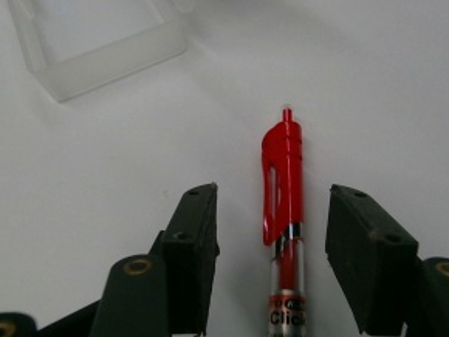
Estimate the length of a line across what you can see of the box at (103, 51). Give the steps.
Real size ~ 8.8 cm
Opposite edges: (22, 51), (183, 51)
Size in the image = 183 - 22 = 161 px
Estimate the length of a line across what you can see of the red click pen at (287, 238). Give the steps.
Real size ~ 1.4 cm
Opposite edges: (263, 239), (302, 238)
Size in the image = sqrt((302 - 263)**2 + (239 - 238)**2) = 39 px
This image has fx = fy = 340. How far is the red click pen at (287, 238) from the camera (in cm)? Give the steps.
Distance from the camera = focal length * real size / size in the image = 340 * 1.4 / 39 = 12.2 cm
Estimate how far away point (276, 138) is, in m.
0.14
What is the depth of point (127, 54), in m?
0.16
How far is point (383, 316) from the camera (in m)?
0.07
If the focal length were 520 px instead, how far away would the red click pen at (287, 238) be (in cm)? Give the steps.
Distance from the camera = focal length * real size / size in the image = 520 * 1.4 / 39 = 18.7 cm
